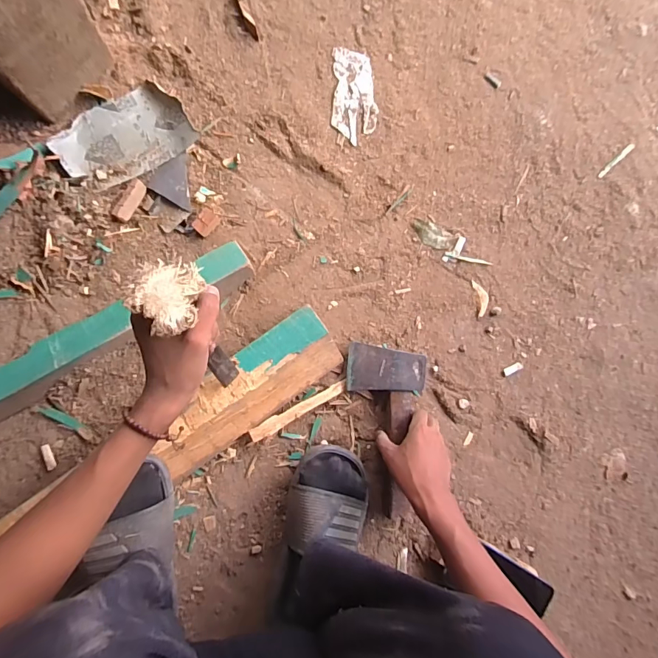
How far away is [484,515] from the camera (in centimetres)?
64.9

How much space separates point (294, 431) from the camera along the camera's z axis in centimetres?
59.6

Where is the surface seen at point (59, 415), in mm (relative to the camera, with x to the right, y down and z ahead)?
(-345, 111, 543)

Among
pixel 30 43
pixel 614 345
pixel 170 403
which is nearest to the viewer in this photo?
pixel 170 403

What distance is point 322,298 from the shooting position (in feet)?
1.985

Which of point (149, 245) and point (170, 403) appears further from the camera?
point (149, 245)

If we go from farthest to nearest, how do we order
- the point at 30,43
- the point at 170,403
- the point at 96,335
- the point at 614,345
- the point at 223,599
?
the point at 614,345, the point at 223,599, the point at 96,335, the point at 30,43, the point at 170,403

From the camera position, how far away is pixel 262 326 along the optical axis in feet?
1.936

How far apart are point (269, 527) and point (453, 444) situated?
29.7 centimetres

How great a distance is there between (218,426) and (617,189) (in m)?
0.714

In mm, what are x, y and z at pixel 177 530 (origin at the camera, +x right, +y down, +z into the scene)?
(-204, 271, 571)

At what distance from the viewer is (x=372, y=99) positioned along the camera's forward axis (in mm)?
616

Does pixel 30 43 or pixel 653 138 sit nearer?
pixel 30 43

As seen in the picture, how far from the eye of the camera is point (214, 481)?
0.576 meters

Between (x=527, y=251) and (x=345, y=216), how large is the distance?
0.975ft

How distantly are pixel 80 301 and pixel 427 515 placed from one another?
503 millimetres

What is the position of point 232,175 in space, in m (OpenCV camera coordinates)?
(-0.132, -0.211, 0.582)

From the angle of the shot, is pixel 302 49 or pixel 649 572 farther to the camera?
pixel 649 572

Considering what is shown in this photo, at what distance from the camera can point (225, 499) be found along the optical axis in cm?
58.3

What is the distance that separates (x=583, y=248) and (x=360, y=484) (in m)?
0.512

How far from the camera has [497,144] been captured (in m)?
0.648

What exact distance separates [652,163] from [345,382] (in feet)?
2.057

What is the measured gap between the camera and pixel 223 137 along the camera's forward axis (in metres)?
0.581
